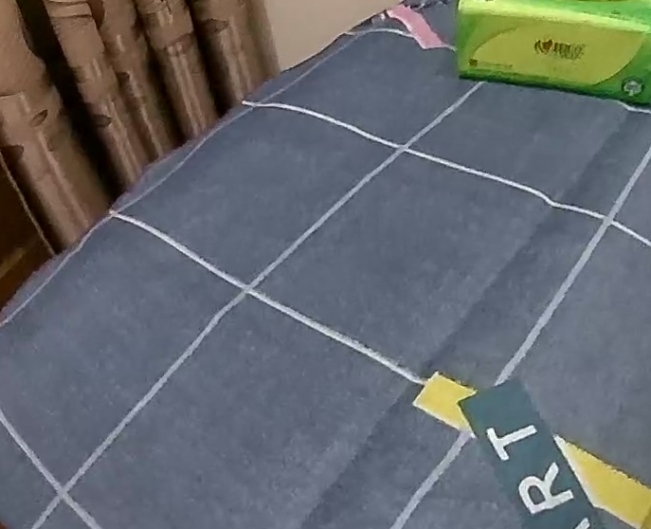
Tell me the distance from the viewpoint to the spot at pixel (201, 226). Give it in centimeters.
31.6 cm
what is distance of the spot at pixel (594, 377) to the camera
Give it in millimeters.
211 mm
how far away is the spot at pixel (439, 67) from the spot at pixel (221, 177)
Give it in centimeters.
17.3 cm
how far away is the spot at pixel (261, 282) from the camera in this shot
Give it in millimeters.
279 mm
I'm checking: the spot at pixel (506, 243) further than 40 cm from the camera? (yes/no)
no
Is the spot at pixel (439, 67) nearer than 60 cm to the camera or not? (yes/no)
yes
